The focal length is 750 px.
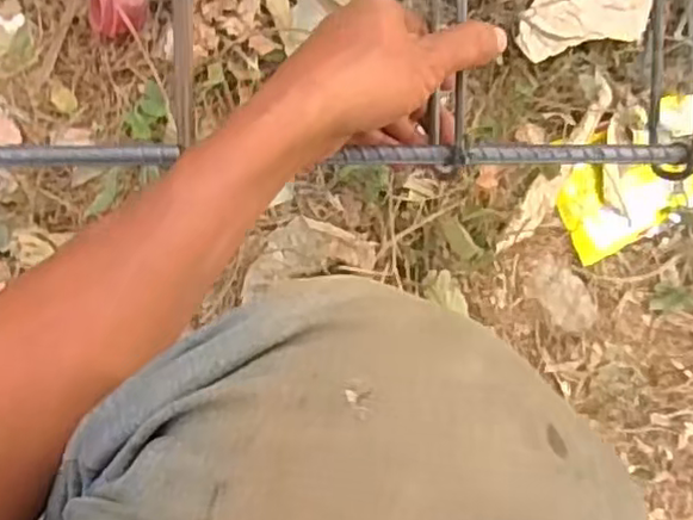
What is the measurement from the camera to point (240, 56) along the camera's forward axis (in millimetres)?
544

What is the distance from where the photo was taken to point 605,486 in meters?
0.18

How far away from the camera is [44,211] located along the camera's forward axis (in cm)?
51.3

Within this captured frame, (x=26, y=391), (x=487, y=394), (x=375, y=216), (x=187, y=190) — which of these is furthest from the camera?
(x=375, y=216)

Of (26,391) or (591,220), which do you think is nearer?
(26,391)

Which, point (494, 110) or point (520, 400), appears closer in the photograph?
point (520, 400)

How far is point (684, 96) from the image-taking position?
657mm

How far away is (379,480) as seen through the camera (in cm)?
16.8

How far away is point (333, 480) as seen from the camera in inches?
6.68

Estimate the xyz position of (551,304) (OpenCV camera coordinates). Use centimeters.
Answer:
(15.9, 3.4, 63.1)

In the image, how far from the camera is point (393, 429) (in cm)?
17.3

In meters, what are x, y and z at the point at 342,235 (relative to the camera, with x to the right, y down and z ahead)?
(-0.004, -0.019, 0.571)

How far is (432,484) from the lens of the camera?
0.550 feet

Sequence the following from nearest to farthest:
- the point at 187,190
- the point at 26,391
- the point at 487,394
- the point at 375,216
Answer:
the point at 487,394, the point at 26,391, the point at 187,190, the point at 375,216

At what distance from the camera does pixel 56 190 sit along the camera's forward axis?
20.25 inches

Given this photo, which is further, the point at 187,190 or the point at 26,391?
the point at 187,190

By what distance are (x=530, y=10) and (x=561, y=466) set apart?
0.50 metres

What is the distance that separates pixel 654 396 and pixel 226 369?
0.54 meters

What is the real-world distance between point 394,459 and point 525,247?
1.528 ft

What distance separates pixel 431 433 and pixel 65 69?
44.1 centimetres

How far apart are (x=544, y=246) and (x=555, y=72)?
0.14 m

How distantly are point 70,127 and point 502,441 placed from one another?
43.3 centimetres

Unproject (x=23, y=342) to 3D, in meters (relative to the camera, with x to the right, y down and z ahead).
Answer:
(-0.127, 0.033, 0.281)
